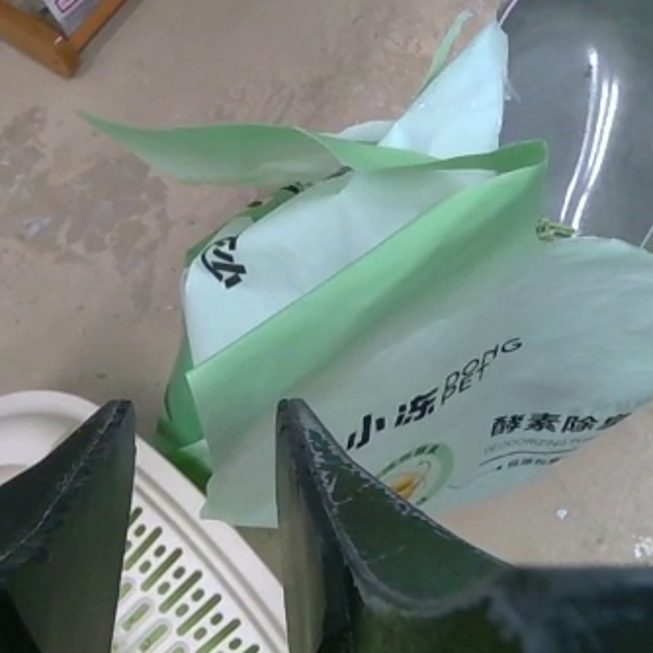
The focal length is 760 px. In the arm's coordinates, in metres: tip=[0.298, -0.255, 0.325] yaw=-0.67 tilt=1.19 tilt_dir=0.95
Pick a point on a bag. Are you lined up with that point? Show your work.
Bag: at (399, 290)
Spot straight below the gripper: (222, 437)
Offset right in the picture ≈ 0.041 m
Offset up in the picture ≈ 0.032 m
Picture right, in the arm's axes = (cos(yaw), sin(yaw)) = (cos(-0.67), sin(-0.67)) = (0.784, -0.621)
Picture up, in the arm's axes = (-sin(yaw), cos(yaw)) = (0.621, 0.784)
Move = offset right * picture right + offset up * picture up = 0.041 * (0.784, -0.621) + 0.032 * (0.621, 0.784) = (0.052, 0.000) m
New position = tip + move = (0.298, -0.255) + (0.052, 0.000) = (0.350, -0.255) m
Length of the move = sqrt(0.052^2 + 0.000^2) = 0.052 m
Lined up (within 0.02 m)? 0.052 >= 0.02, so no
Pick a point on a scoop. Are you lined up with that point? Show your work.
Scoop: at (616, 57)
Spot straight below the gripper: (222, 437)
Offset right in the picture ≈ 0.124 m
Offset up in the picture ≈ 0.132 m
Picture right, in the arm's axes = (cos(yaw), sin(yaw)) = (cos(-0.67), sin(-0.67)) = (0.784, -0.621)
Picture up, in the arm's axes = (-sin(yaw), cos(yaw)) = (0.621, 0.784)
Move = offset right * picture right + offset up * picture up = 0.124 * (0.784, -0.621) + 0.132 * (0.621, 0.784) = (0.179, 0.026) m
New position = tip + move = (0.298, -0.255) + (0.179, 0.026) = (0.477, -0.229) m
Length of the move = sqrt(0.179^2 + 0.026^2) = 0.181 m
Lined up (within 0.02 m)? 0.181 >= 0.02, so no
